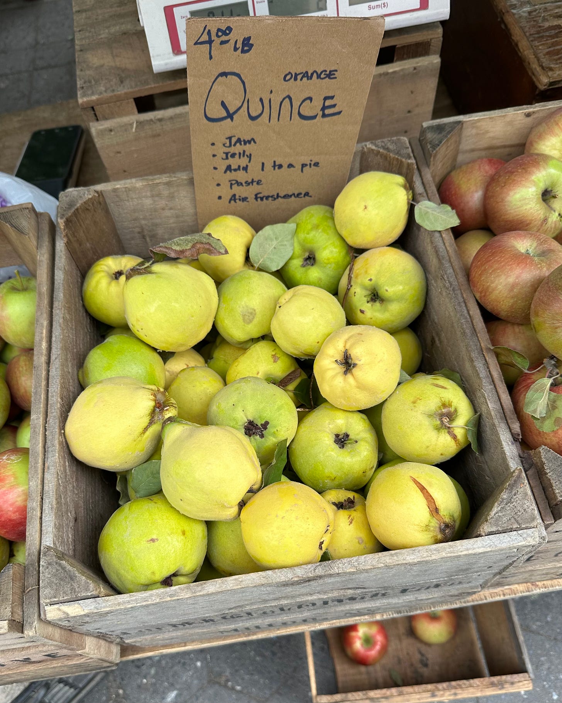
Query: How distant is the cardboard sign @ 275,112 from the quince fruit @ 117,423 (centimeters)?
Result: 31 cm.
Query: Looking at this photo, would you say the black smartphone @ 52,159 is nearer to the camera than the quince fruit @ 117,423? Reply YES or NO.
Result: NO.
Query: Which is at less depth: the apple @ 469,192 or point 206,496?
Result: Point 206,496.
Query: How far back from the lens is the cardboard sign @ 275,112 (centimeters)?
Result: 67 cm.
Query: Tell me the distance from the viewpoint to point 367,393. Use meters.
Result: 0.60 m.
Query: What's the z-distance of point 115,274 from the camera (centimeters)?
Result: 69 cm.
